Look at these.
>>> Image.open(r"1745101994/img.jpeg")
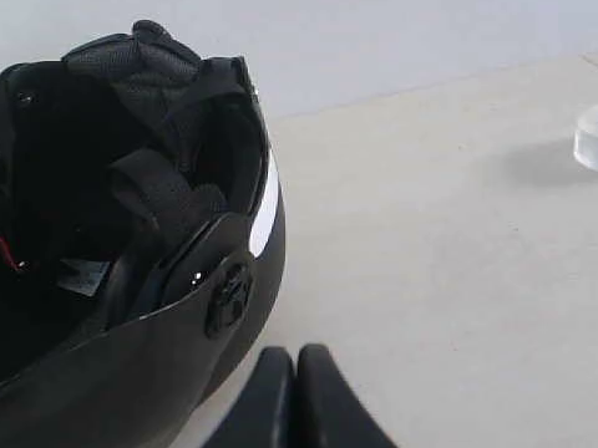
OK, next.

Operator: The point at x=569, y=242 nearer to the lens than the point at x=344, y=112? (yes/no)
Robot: Yes
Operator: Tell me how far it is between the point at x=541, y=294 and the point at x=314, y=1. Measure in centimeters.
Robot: 38.0
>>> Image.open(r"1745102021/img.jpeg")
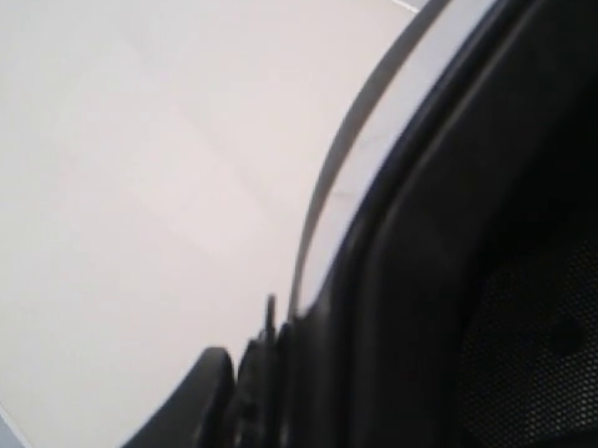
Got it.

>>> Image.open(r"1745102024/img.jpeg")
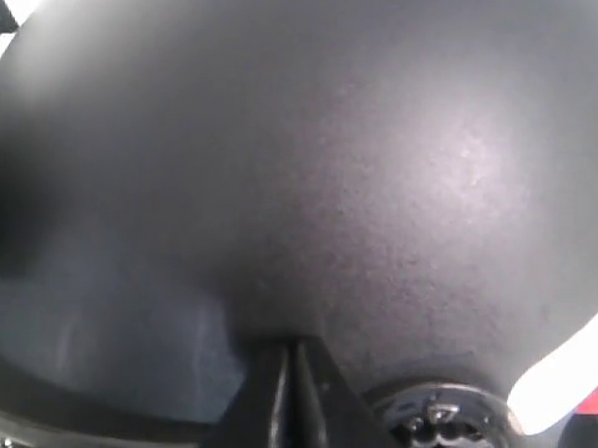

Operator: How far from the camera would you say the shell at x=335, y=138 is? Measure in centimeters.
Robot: 12.3
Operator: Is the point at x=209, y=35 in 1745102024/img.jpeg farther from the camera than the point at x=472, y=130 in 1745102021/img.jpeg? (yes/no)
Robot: Yes
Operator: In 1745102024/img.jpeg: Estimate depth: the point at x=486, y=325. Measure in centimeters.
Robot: 12.3
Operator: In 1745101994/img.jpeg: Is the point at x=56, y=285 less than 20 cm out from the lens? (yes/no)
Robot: No
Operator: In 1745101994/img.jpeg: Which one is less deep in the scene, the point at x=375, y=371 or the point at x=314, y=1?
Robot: point at x=375, y=371
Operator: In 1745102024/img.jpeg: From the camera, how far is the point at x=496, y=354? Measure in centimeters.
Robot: 12.4
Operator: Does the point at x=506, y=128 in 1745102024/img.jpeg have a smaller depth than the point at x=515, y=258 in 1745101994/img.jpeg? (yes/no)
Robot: Yes
